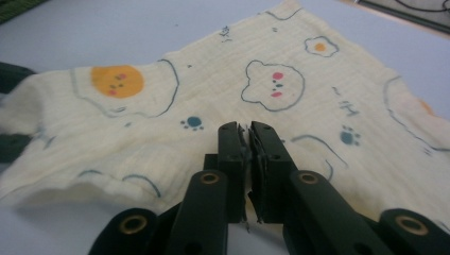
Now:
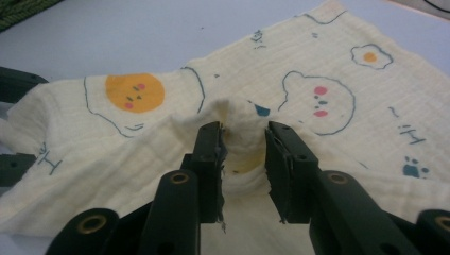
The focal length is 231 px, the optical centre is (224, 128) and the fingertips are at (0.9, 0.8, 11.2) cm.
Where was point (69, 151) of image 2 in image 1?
[61, 130]
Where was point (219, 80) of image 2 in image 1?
[191, 69]
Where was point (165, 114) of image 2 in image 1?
[144, 99]
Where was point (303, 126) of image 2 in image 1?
[261, 106]
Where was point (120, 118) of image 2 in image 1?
[104, 102]
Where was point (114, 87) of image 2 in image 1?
[98, 77]
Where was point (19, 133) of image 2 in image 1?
[15, 118]
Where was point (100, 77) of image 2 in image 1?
[85, 68]
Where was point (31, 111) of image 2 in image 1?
[25, 97]
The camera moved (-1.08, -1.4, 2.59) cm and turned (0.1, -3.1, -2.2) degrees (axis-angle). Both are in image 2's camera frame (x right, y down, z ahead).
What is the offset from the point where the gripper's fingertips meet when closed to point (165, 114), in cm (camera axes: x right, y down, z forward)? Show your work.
In image 1: (144, 99)
Lens distortion: small
With the camera's turn undone = (144, 99) rotated by (-0.1, 3.1, 2.2) degrees = (159, 97)
Shift in y = 97 - 114 = -17 px
Pixels from centre = 97 - 128 = -31 px
Depth = (focal length * move down - pixels from centre * move ahead) / shift = (231 * (-1.4) - (-31) * 2.59) / (-17) = (-323.4 - (-80.29)) / (-17) = -243.11 / (-17) = 14.3 cm
Right of the camera = (x - centre x) * depth / focal length = (165 - 224) * 14.3 / 231 = -3.7 cm
Down from the camera = (y - centre y) * depth / focal length = (114 - 128) * 14.3 / 231 = -0.9 cm
From the fingertips = (right, down, depth) - fingertips = (-3.7, -0.9, 14.3) - (0.9, 0.8, 11.2) = (-4.6, -1.7, 3.1) cm
Would the fingertips close on that exact spot? no
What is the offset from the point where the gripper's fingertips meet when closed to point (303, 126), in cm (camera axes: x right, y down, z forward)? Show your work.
In image 1: (261, 106)
Lens distortion: small
With the camera's turn undone = (261, 106) rotated by (-0.1, 3.1, 2.2) degrees = (275, 108)
Shift in x = 275 - 303 = -28 px
Pixels from centre = 275 - 224 = 51 px
Depth = (focal length * move right - pixels from centre * move ahead) / shift = (231 * (-1.08) - 51 * 2.59) / (-28) = (-249.48 - 132.09) / (-28) = -381.57 / (-28) = 13.6 cm
Right of the camera = (x - centre x) * depth / focal length = (303 - 224) * 13.6 / 231 = 4.7 cm
Down from the camera = (y - centre y) * depth / focal length = (126 - 128) * 13.6 / 231 = -0.1 cm
From the fingertips = (right, down, depth) - fingertips = (4.7, -0.1, 13.6) - (0.9, 0.8, 11.2) = (3.8, -0.9, 2.4) cm
Would the fingertips close on that exact spot? no
